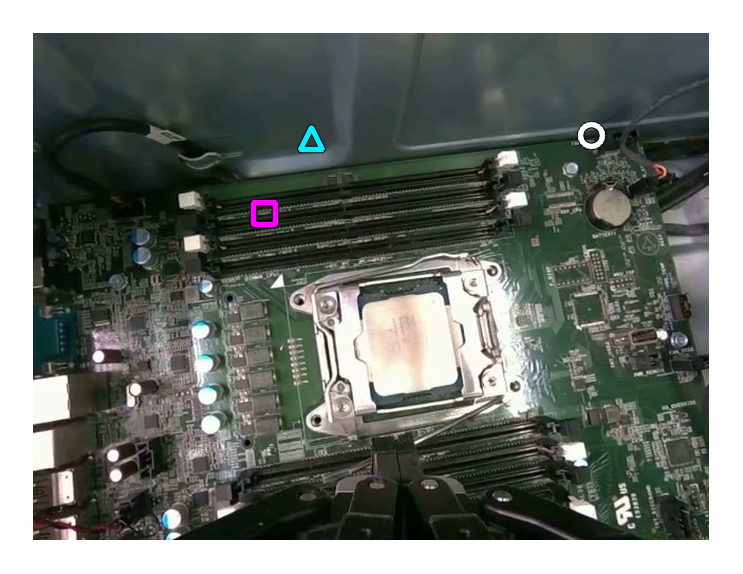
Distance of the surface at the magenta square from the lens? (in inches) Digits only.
7.9

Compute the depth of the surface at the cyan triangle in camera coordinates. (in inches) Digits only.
7.2

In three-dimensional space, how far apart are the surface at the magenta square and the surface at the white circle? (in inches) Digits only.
6.8

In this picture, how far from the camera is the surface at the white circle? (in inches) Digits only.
8.6

